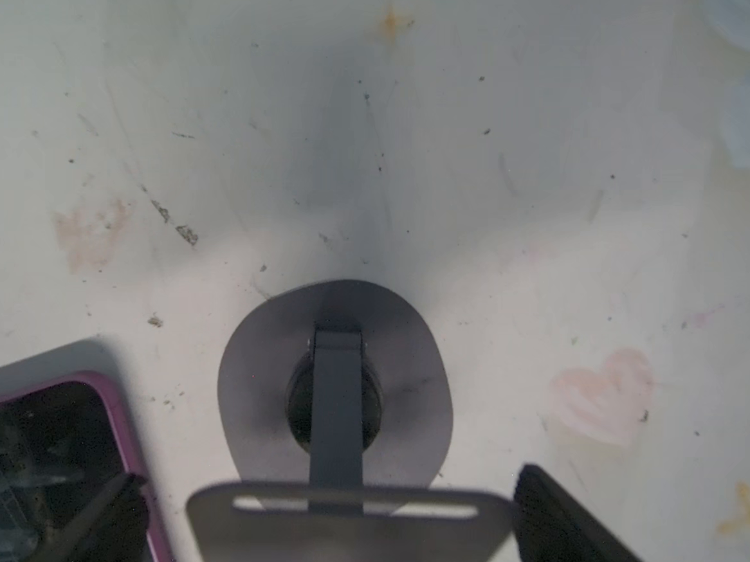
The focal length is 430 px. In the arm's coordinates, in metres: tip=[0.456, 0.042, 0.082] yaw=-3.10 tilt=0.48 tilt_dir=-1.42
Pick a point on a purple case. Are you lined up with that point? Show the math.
Purple case: at (31, 474)
Going straight down, the gripper lands at: (317, 491)
Error right in the image ≈ -0.104 m
Error up in the image ≈ -0.025 m (as if seen from straight overhead; perspective puts the point's pixel above the landing spot)
Image right, in the arm's axes = (cos(yaw), sin(yaw)) = (cos(-3.10), sin(-3.10)) = (-0.999, -0.042)
Image up, in the arm's axes = (-sin(yaw), cos(yaw)) = (0.042, -0.999)
Move = error right × image right + error up × image up = -0.104 × (-0.999, -0.042) + (-0.025) × (0.042, -0.999) = (0.103, 0.029) m
Goal = tip + move = (0.456, 0.042) + (0.103, 0.029) = (0.559, 0.071) m
Distance to move = √(0.103² + 0.029²) = 0.107 m
Lined up (within 0.02 m)? 0.107 ≥ 0.02, so no
